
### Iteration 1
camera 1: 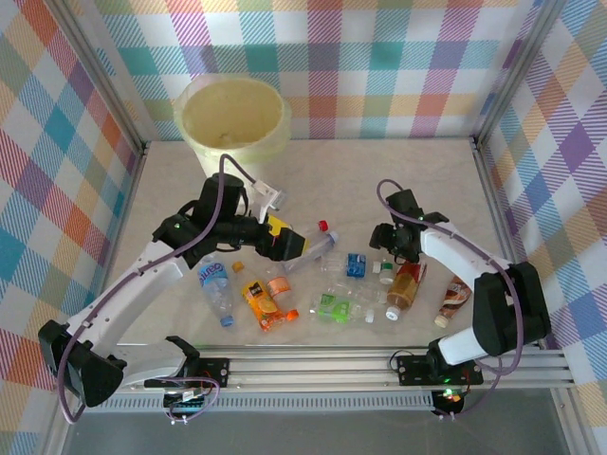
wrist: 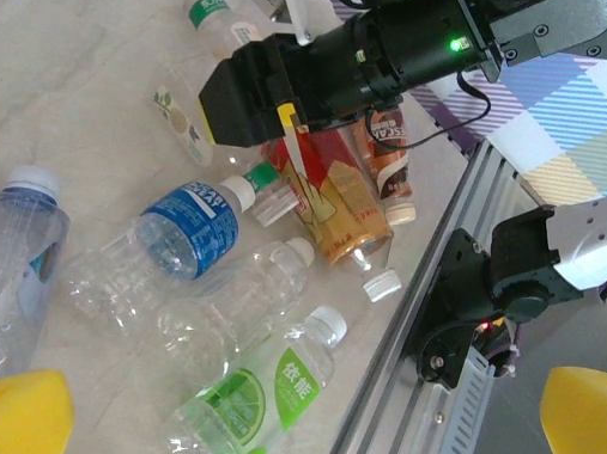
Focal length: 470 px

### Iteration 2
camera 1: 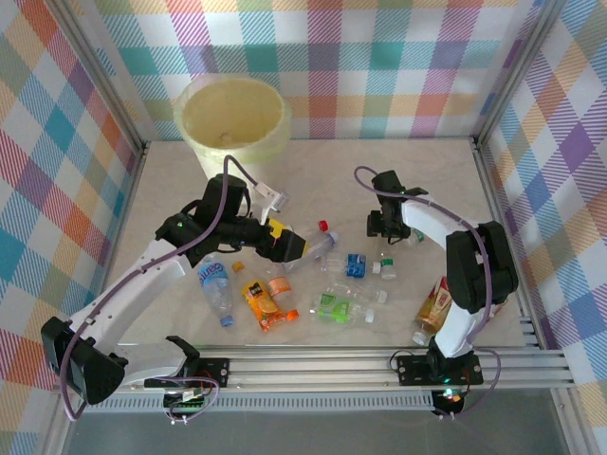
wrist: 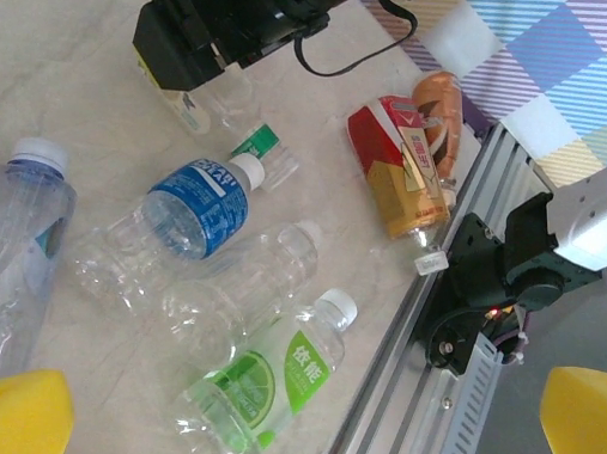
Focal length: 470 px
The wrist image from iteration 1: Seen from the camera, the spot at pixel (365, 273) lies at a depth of 0.49 m.

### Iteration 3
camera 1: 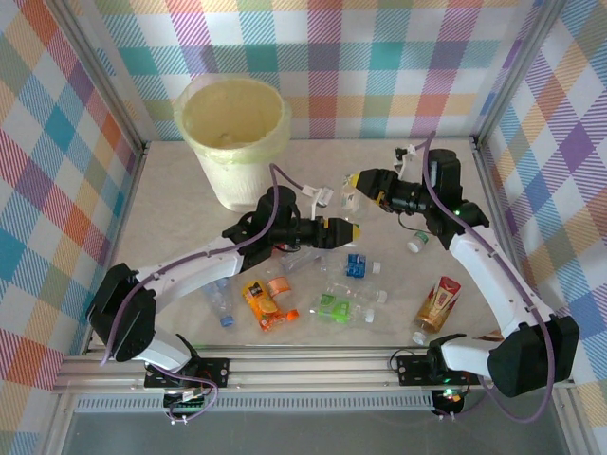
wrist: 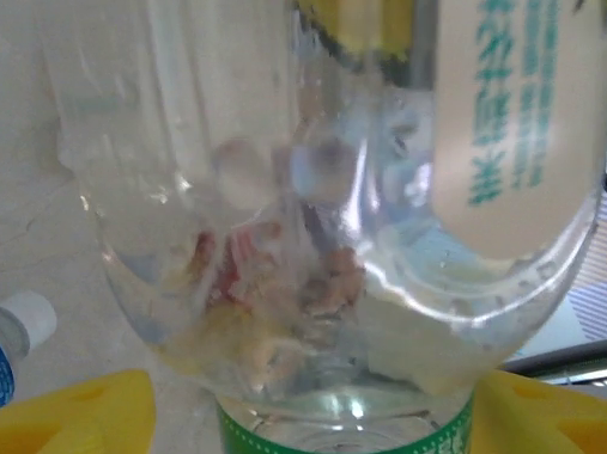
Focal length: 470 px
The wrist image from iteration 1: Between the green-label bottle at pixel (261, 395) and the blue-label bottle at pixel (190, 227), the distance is 0.12 m.
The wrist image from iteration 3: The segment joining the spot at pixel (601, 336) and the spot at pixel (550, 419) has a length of 0.71 m.
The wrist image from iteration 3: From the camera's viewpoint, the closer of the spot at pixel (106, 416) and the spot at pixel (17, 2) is the spot at pixel (106, 416).
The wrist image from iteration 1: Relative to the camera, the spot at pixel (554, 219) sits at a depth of 0.43 m.
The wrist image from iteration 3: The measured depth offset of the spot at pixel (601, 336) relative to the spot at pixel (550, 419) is 0.58 m.
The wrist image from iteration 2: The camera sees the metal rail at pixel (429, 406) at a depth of 0.45 m.
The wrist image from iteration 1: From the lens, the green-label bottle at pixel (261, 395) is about 0.32 m away.
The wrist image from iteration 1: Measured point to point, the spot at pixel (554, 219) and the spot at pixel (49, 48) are 0.47 m apart.
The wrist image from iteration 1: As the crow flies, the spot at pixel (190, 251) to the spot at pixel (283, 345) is 0.10 m.
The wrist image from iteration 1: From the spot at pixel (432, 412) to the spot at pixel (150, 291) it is 0.30 m.
